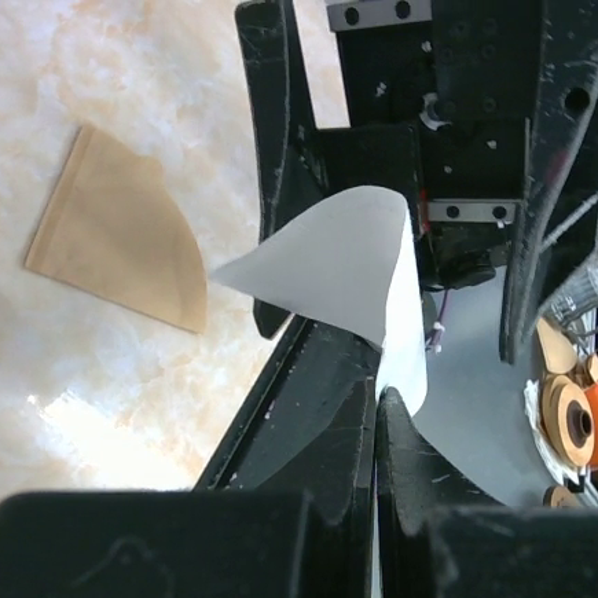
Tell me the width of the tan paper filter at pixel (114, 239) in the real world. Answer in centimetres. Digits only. 10.1
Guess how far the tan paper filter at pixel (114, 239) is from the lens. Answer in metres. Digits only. 0.350
